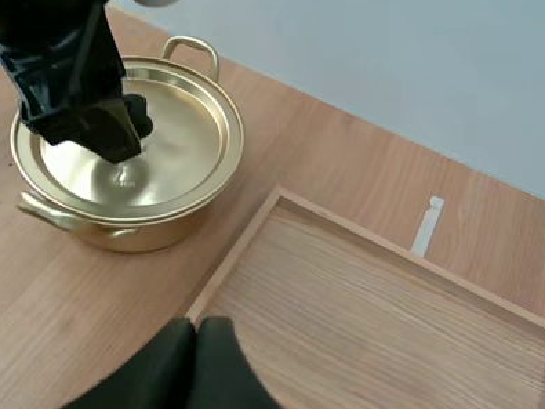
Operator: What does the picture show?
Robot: A gold-coloured pot with a lid sits on a wooden table beside a wooden tray, with black gripper parts in view.
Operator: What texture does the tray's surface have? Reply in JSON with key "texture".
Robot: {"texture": "wood grain"}
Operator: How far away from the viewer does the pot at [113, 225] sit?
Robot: Approximately 13.6 inches
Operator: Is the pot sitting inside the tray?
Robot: No, the pot is on the table beside the tray.
